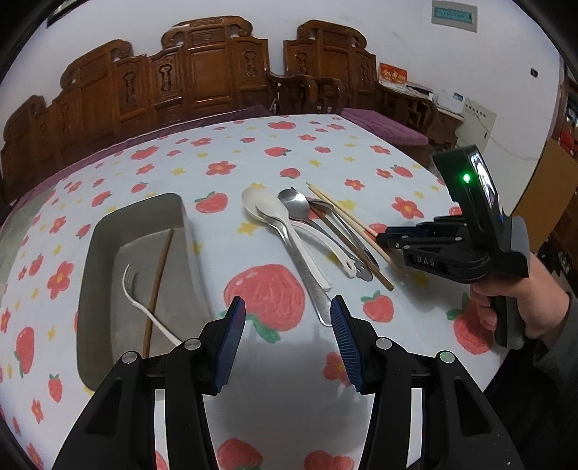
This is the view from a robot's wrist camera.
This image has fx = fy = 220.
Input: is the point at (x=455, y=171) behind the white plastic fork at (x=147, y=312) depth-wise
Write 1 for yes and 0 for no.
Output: 0
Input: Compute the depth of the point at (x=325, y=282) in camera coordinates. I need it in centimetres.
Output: 22.1 centimetres.
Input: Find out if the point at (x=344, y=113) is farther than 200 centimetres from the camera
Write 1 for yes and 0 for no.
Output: 0
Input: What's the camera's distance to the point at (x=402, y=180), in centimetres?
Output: The point at (x=402, y=180) sits about 38.5 centimetres away.
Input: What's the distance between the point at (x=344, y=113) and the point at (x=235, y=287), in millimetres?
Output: approx 1209 millimetres
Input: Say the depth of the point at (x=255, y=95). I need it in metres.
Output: Around 1.057 metres.
